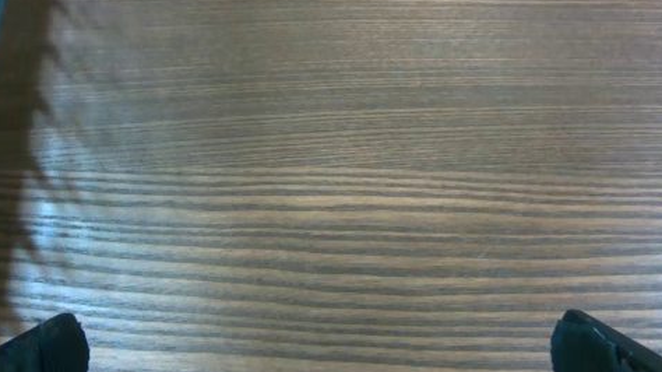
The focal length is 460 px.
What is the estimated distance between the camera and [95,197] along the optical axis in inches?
8.70

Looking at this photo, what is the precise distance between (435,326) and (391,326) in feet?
0.064

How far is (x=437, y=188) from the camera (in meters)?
0.233

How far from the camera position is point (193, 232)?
21.7 centimetres

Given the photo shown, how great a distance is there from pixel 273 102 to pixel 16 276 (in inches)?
5.86

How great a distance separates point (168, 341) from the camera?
7.72 inches

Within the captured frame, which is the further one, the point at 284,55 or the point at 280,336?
the point at 284,55

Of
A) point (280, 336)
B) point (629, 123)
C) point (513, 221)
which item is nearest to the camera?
point (280, 336)

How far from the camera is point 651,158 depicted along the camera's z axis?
0.247 metres

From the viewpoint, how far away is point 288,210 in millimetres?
224

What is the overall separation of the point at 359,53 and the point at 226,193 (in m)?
0.115

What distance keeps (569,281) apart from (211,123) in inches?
7.69

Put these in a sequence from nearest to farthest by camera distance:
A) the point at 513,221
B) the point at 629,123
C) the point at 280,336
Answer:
the point at 280,336, the point at 513,221, the point at 629,123

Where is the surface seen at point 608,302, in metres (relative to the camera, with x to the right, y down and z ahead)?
(0.130, 0.055, 0.213)

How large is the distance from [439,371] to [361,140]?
0.118m

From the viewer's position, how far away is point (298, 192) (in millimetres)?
228

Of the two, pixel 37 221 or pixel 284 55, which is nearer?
pixel 37 221

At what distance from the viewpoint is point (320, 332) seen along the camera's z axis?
20.2 centimetres

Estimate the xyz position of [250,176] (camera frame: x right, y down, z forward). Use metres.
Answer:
(-0.041, -0.005, 0.230)

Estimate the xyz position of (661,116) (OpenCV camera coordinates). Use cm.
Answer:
(18.9, -4.0, 26.0)

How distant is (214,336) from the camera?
0.650ft

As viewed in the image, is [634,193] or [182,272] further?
[634,193]

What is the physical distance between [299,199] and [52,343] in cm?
15.1
